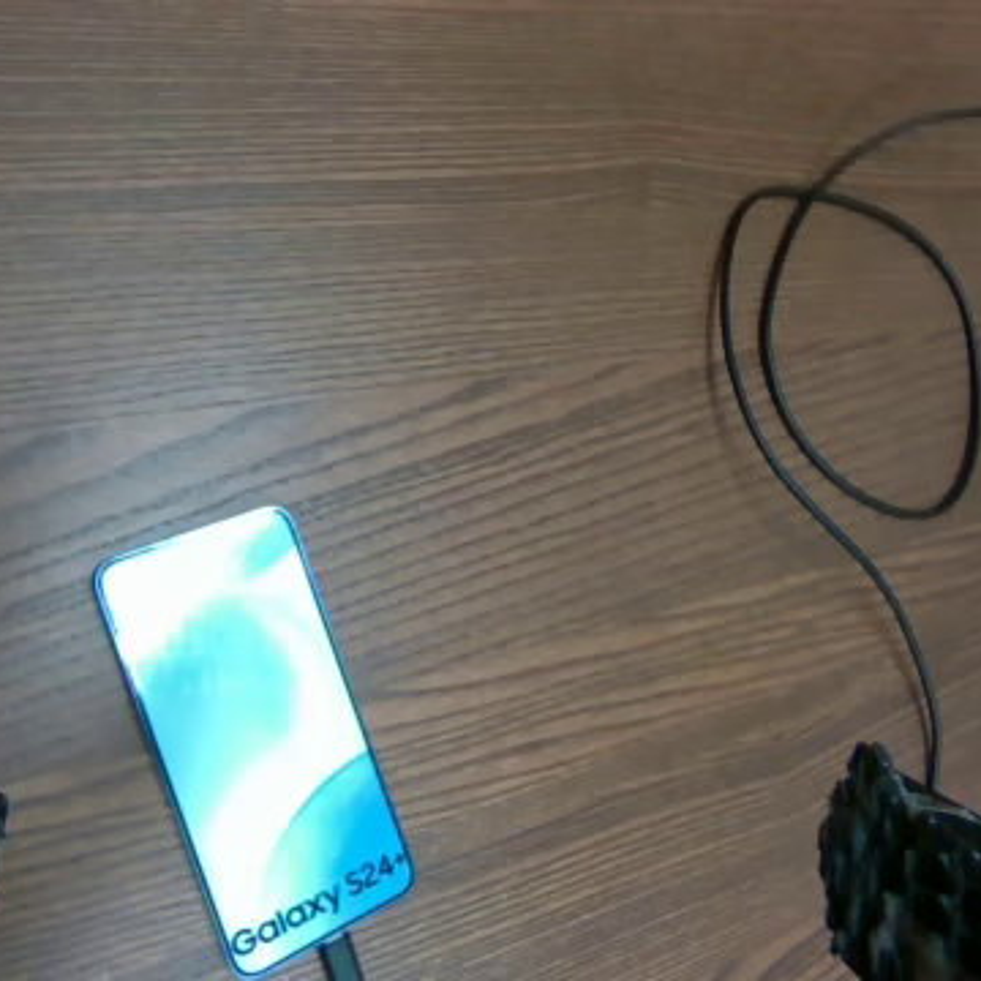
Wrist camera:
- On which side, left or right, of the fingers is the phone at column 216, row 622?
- left
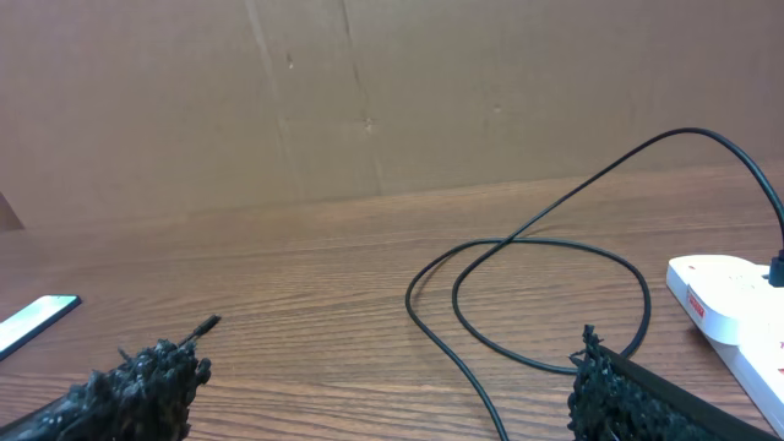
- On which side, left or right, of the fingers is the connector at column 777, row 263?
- right
